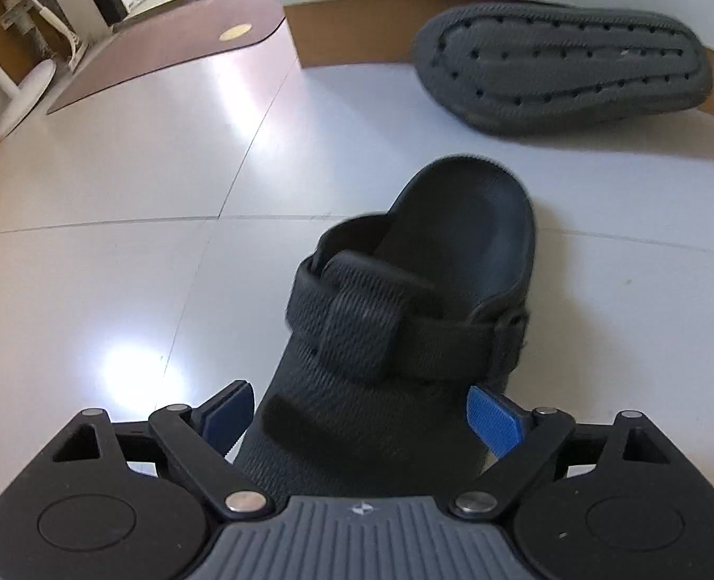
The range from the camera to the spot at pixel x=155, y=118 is 427 millimeters.
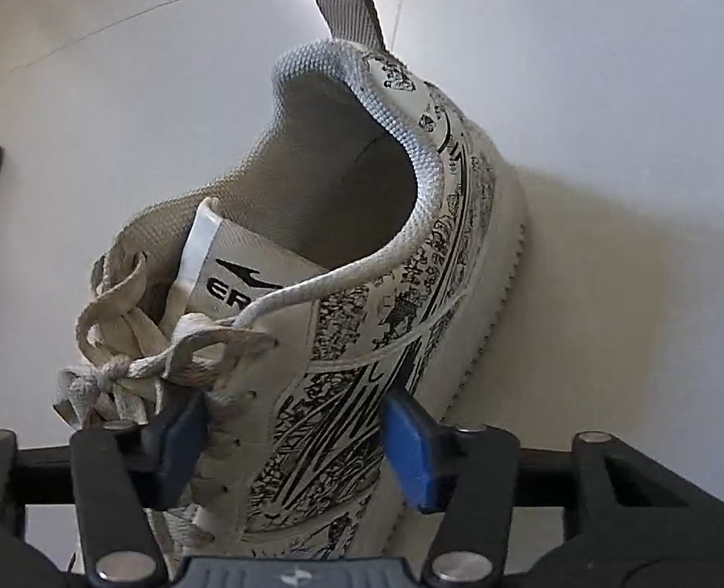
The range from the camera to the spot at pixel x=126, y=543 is 60 millimeters.
